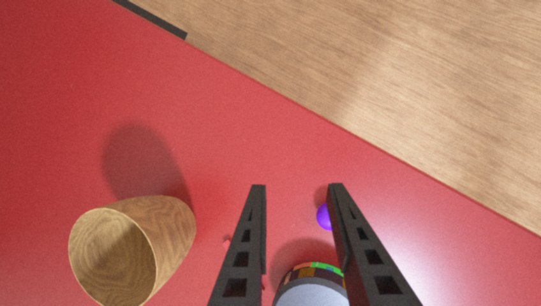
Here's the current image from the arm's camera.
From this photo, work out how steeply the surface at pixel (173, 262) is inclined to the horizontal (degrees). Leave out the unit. 86
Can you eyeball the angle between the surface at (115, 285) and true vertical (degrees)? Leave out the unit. 3
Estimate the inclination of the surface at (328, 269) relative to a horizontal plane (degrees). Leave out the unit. 90
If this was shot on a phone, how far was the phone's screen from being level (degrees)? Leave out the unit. 17
